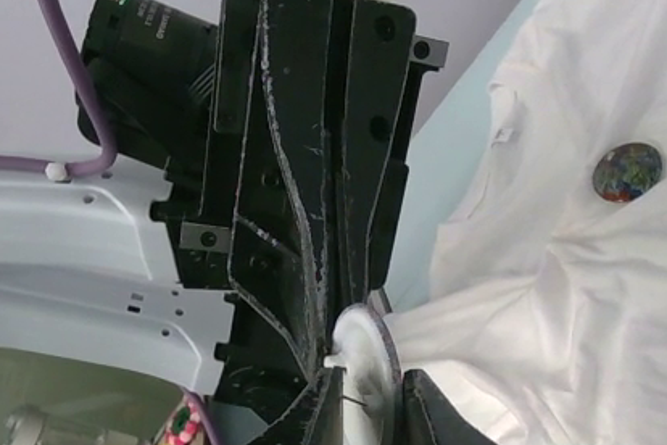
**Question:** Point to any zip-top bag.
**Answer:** I don't see the zip-top bag anywhere in the frame.

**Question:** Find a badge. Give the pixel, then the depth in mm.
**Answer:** (629, 171), 400mm

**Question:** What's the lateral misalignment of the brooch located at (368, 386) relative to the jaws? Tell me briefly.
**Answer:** Relative to the jaws, the side-to-side position of the brooch located at (368, 386) is 1mm left.

